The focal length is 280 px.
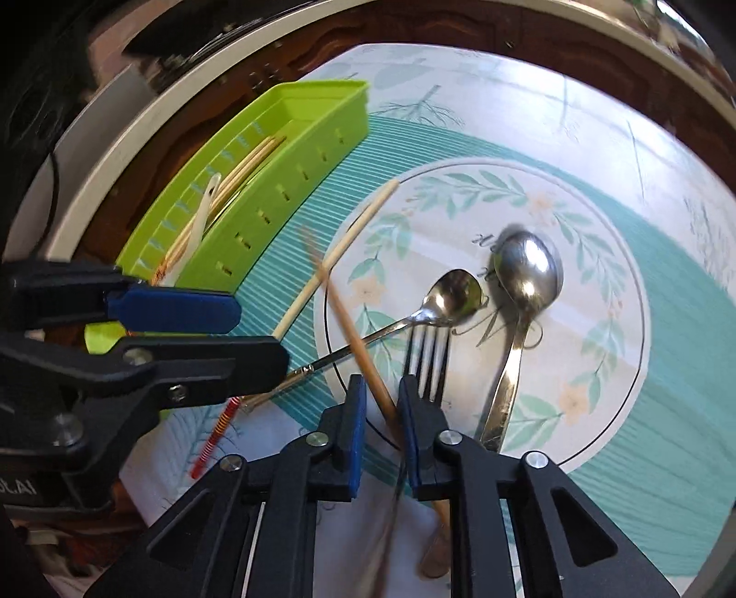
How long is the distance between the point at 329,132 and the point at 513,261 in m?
0.14

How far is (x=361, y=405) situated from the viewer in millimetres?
99

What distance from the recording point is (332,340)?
0.15 meters

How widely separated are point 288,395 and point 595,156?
0.948 feet

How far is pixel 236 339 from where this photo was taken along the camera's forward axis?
2.97 inches

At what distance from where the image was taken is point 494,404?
117 mm

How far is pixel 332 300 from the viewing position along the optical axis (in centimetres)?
15.5

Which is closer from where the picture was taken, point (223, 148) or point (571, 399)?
point (571, 399)

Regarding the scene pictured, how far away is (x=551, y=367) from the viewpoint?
12.1 cm

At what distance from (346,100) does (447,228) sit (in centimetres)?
11.4

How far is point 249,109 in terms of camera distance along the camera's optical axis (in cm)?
18.8

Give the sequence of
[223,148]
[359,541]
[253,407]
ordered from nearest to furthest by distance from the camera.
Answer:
1. [359,541]
2. [253,407]
3. [223,148]

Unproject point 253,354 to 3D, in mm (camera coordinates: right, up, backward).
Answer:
(-38, -11, -79)

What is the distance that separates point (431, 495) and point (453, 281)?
0.318 ft

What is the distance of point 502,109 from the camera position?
7.40 inches

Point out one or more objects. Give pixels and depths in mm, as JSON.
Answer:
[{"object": "brown chopstick", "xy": [368, 363], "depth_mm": 139}]

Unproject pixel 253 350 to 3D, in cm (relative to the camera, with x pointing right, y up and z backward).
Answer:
(-3.8, -1.0, -7.8)

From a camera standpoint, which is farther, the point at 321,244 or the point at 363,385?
the point at 321,244
